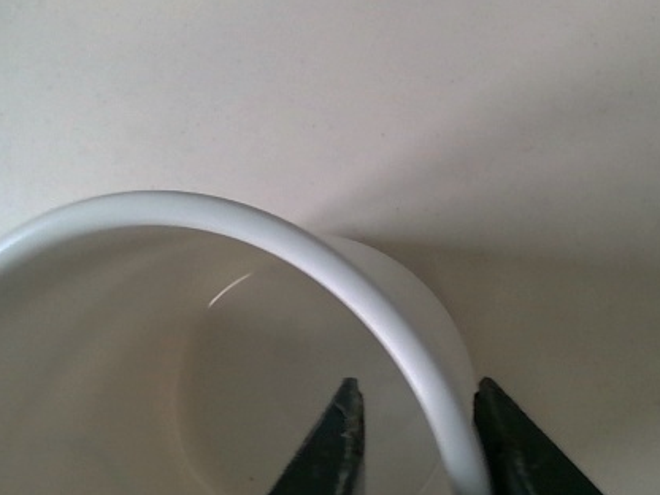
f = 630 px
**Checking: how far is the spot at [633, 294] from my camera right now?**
It's about 0.15 metres away.

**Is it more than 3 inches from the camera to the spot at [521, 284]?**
yep

